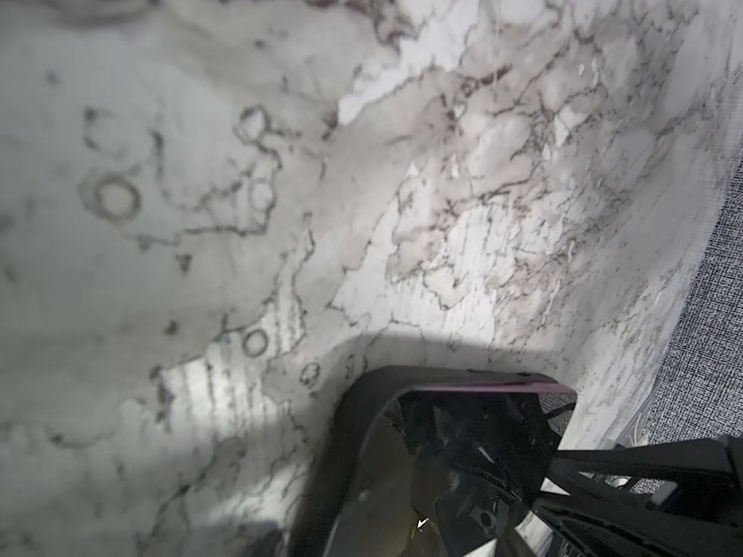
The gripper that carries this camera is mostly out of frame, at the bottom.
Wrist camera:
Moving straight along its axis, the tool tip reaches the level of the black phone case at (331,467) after 0.4 in.
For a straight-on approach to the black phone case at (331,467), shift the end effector 0.5 in left and 0.7 in up.
